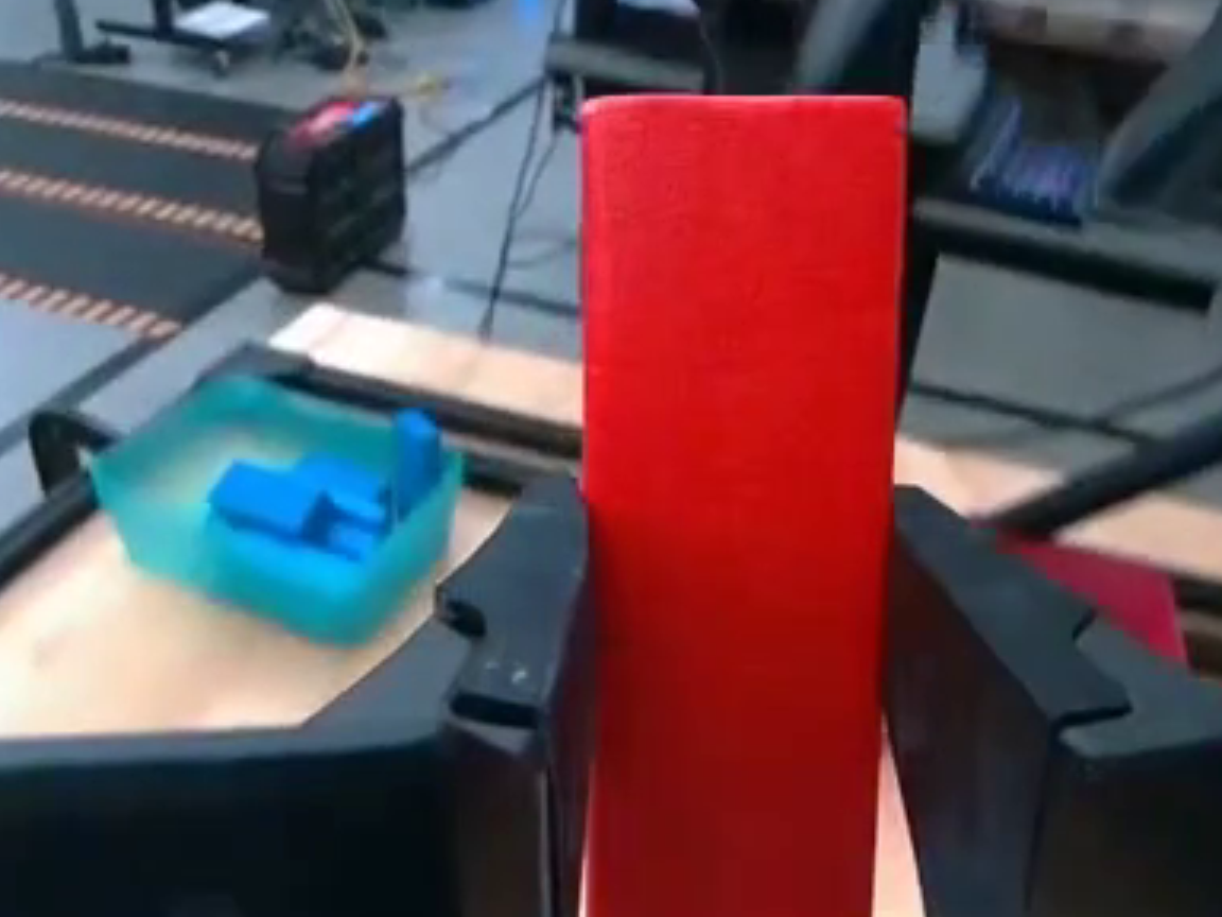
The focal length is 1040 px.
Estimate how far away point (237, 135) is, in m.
3.698
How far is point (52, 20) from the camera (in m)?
4.618
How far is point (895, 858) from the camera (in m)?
0.497
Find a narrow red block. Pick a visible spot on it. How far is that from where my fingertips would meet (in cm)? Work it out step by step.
Where the fingertips would meet: pixel (743, 553), depth ≈ 11.0 cm
Narrow red block: pixel (743, 189), depth ≈ 9.6 cm
Ahead = object depth - fingertip depth = 9.6 - 11.0 = -1.4 cm
Right of the fingertips ≈ -0.1 cm
Down from the fingertips ≈ -3.6 cm
Distance = √(ahead² + right² + down²) = √((-1.4)² + (-0.1)² + (-3.6)²) = 3.9 cm
